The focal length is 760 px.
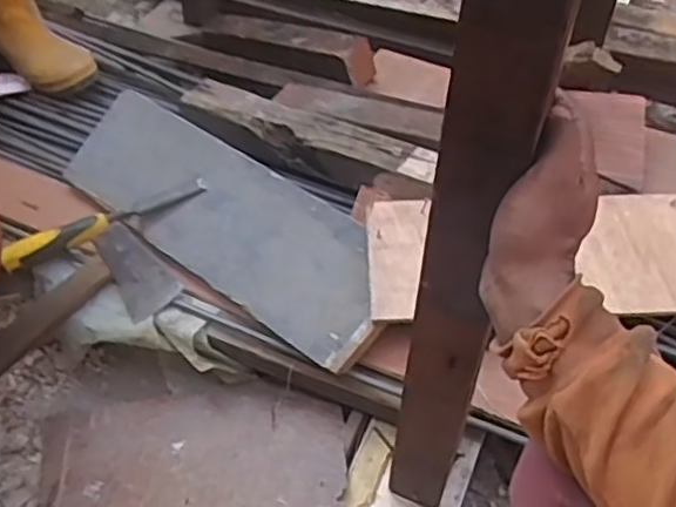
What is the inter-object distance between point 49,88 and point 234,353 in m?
0.540

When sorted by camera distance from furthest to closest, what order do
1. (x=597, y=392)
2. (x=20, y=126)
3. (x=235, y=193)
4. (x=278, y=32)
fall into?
(x=278, y=32) → (x=20, y=126) → (x=235, y=193) → (x=597, y=392)

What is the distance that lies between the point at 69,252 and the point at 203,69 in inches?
16.06

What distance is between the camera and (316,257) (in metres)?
0.821

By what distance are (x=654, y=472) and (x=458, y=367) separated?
0.667 feet

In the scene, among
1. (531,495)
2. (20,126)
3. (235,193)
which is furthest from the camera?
(20,126)

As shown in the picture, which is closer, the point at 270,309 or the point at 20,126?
the point at 270,309

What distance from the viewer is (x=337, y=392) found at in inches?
30.84

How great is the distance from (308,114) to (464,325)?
1.658 feet

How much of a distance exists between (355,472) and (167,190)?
397 mm

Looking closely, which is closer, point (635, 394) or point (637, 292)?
point (635, 394)

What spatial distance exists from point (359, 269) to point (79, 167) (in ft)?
1.353

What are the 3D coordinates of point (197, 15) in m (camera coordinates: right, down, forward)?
(-0.242, -0.411, 1.314)

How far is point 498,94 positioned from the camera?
39.5cm

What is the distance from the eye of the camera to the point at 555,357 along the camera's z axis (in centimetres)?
39.1

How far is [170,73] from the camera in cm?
116.3

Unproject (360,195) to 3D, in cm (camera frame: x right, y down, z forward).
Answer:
(2.6, -6.7, 87.0)

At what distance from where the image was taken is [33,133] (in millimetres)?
1054

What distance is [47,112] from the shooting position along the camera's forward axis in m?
1.084

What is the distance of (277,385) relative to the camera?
0.840m

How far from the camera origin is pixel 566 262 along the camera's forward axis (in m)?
0.409

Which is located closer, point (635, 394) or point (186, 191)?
point (635, 394)

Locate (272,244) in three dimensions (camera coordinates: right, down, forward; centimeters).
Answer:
(-7.2, -1.0, 83.9)
